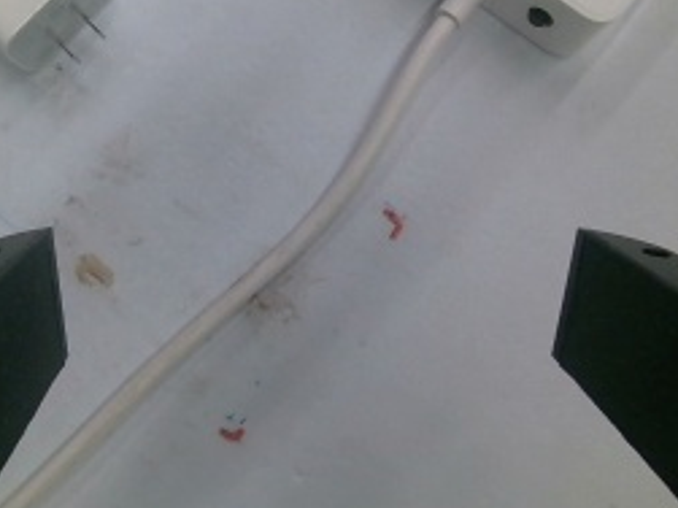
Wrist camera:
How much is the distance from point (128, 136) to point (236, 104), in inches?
1.7 in
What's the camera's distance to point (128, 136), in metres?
0.213 m
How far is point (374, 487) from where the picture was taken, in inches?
8.4 in
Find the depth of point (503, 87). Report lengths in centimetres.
22.1 cm
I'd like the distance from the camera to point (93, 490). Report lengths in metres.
0.208 m
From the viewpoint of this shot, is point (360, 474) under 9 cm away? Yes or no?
No
